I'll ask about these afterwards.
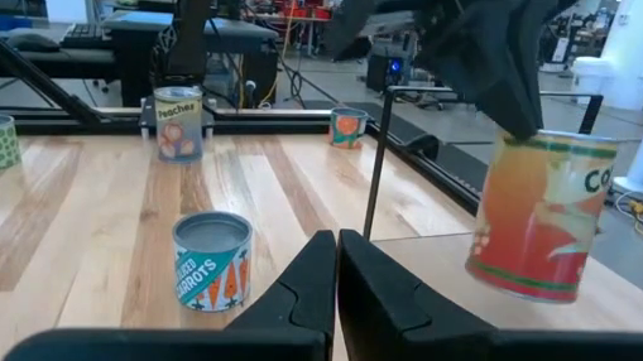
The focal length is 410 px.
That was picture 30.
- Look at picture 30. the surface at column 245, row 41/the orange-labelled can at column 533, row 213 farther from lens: the surface at column 245, row 41
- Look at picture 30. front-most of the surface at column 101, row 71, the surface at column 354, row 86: the surface at column 101, row 71
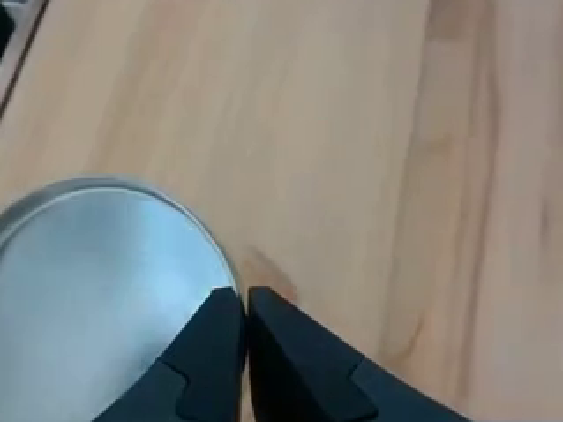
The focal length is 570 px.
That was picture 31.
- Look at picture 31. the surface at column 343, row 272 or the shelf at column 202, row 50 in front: the surface at column 343, row 272
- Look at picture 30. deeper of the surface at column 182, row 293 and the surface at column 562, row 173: the surface at column 182, row 293
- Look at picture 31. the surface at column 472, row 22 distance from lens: 33.5 centimeters
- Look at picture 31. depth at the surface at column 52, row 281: 12.7 centimeters
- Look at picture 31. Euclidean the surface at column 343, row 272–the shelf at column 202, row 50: 12.8 centimeters
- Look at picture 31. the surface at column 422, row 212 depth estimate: 29.8 centimeters
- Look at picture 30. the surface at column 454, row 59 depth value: 25.0 centimeters
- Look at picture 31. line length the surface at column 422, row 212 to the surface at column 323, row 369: 23.3 centimeters
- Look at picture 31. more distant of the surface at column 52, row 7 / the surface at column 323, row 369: the surface at column 52, row 7
